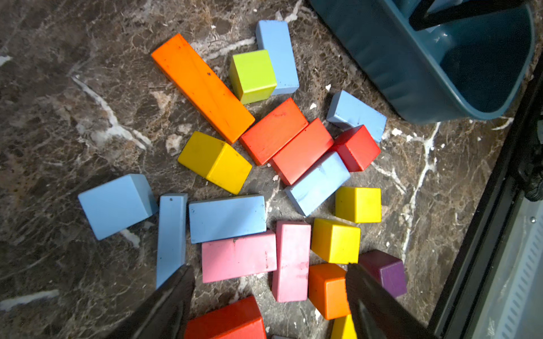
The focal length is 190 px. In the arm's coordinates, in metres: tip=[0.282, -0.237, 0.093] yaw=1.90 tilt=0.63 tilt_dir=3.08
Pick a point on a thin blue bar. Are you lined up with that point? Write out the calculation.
Thin blue bar: pixel (171, 235)
Spot straight below the gripper: (246, 240)
Error right in the image ≈ -0.054 m
Error up in the image ≈ 0.010 m
Image right, in the arm's axes = (cos(yaw), sin(yaw)) = (cos(1.90), sin(1.90)) = (-0.323, 0.946)
Image up, in the arm's axes = (-sin(yaw), cos(yaw)) = (-0.946, -0.323)
Move = error right * image right + error up * image up = -0.054 * (-0.323, 0.946) + 0.010 * (-0.946, -0.323) = (0.008, -0.054) m
New position = tip + move = (0.282, -0.237) + (0.008, -0.054) = (0.290, -0.291) m
Distance to move = sqrt(0.008^2 + (-0.054)^2) = 0.055 m
Lined up (within 0.02 m)? 0.055 >= 0.02, so no
